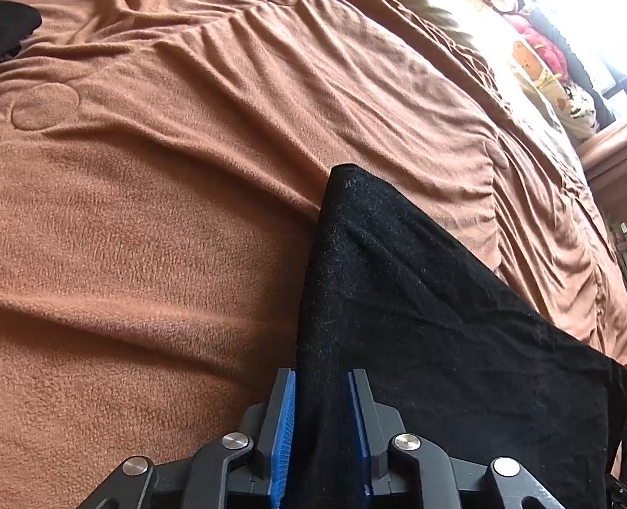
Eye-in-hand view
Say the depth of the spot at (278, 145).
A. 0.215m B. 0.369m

A

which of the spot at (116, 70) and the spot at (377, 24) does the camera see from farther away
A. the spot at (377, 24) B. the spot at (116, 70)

A

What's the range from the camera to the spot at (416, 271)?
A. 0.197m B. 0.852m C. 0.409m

A

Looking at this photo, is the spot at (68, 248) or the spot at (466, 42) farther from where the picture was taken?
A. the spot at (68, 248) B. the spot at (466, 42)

B

